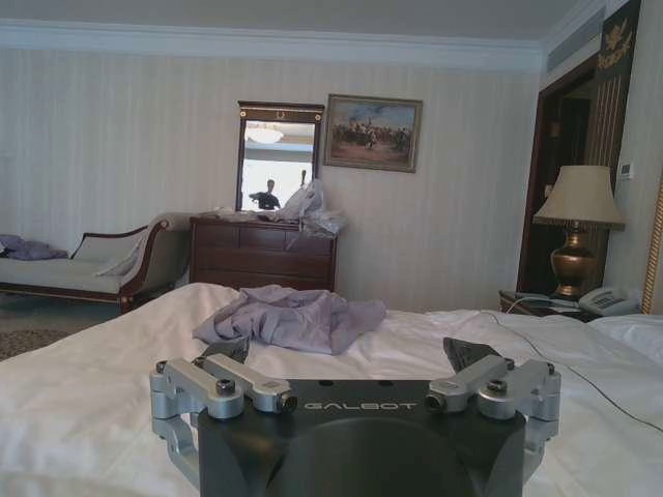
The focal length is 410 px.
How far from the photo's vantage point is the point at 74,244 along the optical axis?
3.779 metres

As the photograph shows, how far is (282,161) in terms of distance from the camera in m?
3.549

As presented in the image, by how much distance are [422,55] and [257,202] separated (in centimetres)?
188.1

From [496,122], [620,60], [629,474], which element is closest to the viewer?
[629,474]

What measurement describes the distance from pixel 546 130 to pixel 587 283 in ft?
5.157

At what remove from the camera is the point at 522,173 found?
3.417m

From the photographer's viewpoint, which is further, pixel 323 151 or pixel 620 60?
pixel 323 151

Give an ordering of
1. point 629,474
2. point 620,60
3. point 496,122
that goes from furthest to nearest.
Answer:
point 496,122 > point 620,60 > point 629,474

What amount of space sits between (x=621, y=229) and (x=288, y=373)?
2037 millimetres

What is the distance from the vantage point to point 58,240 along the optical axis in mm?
3787

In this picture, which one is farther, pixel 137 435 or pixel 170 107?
pixel 170 107

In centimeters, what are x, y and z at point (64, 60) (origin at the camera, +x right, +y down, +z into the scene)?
(-236.7, -172.6, 363.3)

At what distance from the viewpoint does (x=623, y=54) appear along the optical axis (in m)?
2.233

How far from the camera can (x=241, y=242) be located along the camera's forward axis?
316.5cm

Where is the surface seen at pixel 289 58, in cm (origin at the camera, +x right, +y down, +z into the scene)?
(-32.2, -166.8, 349.4)

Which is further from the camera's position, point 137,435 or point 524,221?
point 524,221

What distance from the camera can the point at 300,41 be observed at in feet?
11.401

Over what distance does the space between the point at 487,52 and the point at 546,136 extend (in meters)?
0.859

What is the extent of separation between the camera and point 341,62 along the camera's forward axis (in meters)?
3.464

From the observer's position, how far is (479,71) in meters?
3.384

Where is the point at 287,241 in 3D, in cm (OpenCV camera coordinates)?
(-30.2, -7.3, 313.6)

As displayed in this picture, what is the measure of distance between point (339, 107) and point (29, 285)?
2823 mm

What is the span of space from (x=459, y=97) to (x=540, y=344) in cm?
283.0
